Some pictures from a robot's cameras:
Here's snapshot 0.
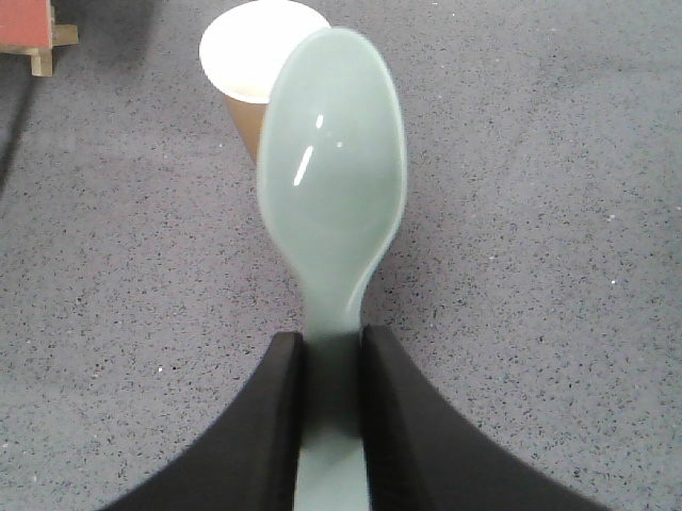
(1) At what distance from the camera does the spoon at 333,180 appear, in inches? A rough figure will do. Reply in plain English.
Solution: The camera sees the spoon at 333,180 at a depth of 5 inches.
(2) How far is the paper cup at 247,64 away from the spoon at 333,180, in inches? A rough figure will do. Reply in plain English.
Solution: In the real scene, the paper cup at 247,64 and the spoon at 333,180 are separated by 11 inches, point to point.
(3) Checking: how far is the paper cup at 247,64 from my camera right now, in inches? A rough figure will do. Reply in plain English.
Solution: The distance from the camera to the paper cup at 247,64 is 16 inches.
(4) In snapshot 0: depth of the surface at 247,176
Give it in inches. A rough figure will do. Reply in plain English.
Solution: From the lens, the surface at 247,176 is about 18 inches away.
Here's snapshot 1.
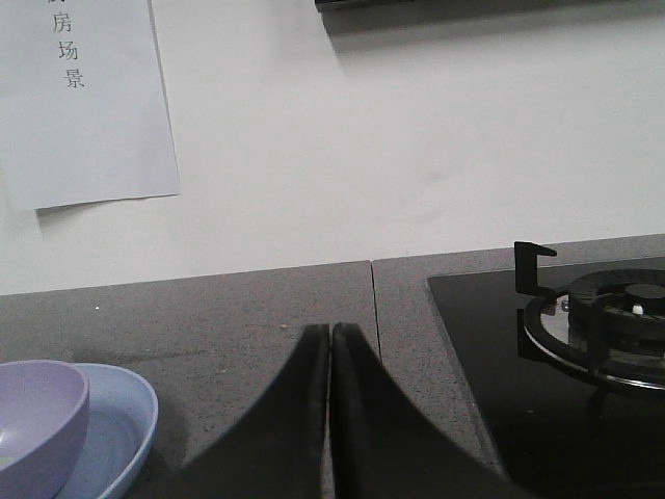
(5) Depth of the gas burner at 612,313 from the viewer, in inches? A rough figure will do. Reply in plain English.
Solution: The gas burner at 612,313 has a depth from the camera of 14 inches.
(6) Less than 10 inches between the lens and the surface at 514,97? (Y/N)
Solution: N
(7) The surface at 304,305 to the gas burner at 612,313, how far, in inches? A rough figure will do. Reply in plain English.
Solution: distance from the surface at 304,305 to the gas burner at 612,313 is roughly 11 inches
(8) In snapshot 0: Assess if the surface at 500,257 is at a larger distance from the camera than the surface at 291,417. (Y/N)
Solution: Y
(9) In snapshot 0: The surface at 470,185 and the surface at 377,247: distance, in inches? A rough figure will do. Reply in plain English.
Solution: The Euclidean distance from the surface at 470,185 to the surface at 377,247 measures 13 inches.
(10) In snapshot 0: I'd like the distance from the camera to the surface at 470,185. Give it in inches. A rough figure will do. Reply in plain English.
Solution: The camera sees the surface at 470,185 at a depth of 17 inches.
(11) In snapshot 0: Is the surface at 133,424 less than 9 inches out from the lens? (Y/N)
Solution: N
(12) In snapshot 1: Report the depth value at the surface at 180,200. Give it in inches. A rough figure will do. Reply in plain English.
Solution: The range from the camera to the surface at 180,200 is 26 inches.
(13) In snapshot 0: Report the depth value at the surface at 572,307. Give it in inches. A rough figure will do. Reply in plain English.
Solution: Along the camera's viewing axis, the surface at 572,307 is 15 inches out.
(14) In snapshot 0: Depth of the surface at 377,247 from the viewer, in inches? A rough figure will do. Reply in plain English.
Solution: The distance from the camera to the surface at 377,247 is 5 inches.
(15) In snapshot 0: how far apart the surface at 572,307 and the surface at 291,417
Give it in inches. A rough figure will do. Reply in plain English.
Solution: Measured in 3D, the distance from the surface at 572,307 to the surface at 291,417 is 14 inches.
